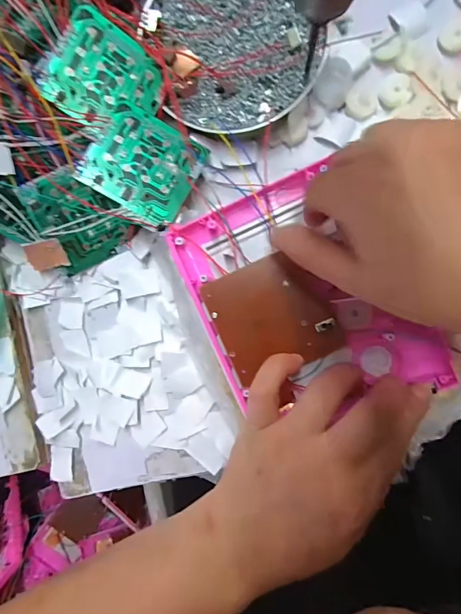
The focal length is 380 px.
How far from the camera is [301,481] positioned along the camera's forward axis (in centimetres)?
19.6

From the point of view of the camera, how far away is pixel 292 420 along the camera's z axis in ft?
0.686

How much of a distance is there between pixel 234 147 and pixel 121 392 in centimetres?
20.9

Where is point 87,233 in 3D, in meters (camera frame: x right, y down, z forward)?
(-0.109, -0.056, 0.292)

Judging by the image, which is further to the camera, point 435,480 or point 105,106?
point 435,480

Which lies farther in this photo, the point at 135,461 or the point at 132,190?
the point at 135,461

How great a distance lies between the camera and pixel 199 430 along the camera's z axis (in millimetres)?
295

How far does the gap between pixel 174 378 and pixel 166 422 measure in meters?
0.038

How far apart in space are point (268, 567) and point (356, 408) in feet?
0.311

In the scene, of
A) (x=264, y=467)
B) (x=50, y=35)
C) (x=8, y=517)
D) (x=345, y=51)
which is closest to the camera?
(x=264, y=467)

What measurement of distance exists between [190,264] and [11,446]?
0.210 meters

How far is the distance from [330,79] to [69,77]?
184mm

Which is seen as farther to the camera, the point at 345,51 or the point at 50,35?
the point at 345,51

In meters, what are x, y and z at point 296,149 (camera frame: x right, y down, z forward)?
(0.050, -0.120, 0.290)

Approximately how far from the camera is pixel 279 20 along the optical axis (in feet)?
0.926

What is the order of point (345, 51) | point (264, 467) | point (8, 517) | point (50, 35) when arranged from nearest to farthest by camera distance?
point (264, 467) → point (50, 35) → point (345, 51) → point (8, 517)

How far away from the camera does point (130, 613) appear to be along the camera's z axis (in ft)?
0.666

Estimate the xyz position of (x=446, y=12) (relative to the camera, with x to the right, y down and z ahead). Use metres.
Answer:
(0.156, -0.213, 0.275)

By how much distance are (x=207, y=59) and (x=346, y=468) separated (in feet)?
0.966

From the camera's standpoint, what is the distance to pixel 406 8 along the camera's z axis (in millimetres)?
276

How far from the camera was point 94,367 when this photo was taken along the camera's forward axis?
0.307 meters

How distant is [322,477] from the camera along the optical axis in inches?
7.56

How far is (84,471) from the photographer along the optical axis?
310mm
